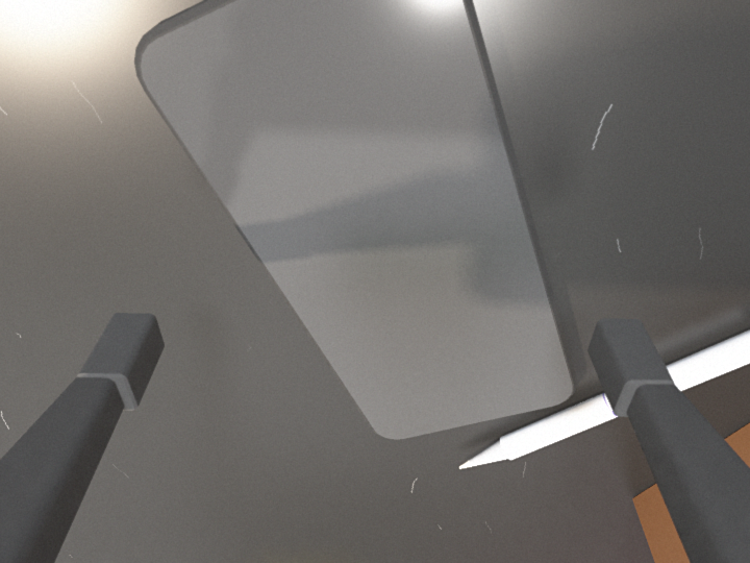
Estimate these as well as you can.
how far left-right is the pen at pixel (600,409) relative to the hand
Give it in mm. right: 77 millimeters
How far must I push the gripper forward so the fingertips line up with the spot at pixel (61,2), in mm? ~38 millimeters
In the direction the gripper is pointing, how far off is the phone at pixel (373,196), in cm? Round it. ~3 centimeters
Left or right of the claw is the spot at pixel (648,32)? right
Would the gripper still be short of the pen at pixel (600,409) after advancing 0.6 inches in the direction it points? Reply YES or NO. YES
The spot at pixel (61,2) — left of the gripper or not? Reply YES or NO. YES
